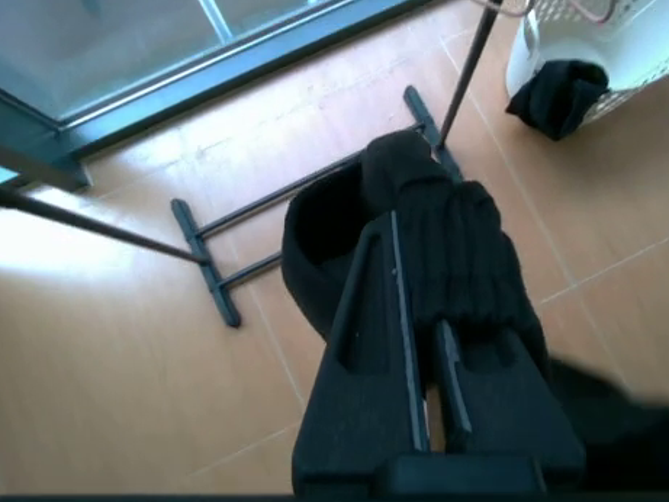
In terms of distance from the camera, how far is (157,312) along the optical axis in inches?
53.46

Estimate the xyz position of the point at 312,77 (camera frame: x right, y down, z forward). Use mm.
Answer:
(-62, -517, 1413)

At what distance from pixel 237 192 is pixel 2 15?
0.626 metres

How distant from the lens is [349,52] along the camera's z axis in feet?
4.643

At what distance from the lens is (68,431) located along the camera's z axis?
1.333 metres

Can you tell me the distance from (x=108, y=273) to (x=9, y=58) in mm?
571

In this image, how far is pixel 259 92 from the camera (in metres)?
1.418

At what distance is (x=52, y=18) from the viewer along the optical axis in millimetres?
1077

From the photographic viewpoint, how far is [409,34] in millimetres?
1412

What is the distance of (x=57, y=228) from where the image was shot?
140.9 cm

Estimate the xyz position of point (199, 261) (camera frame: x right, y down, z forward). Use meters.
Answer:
(-0.358, 0.028, 1.298)

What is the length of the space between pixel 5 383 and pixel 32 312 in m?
0.202

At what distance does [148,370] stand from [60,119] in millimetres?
740

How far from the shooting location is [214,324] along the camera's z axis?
1.342 metres

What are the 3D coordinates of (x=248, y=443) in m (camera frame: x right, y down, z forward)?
(-0.228, 0.518, 1.294)

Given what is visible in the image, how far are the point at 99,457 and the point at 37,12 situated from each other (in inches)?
43.22

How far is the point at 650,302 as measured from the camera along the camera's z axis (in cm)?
125.6

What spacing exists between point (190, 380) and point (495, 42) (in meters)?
1.324
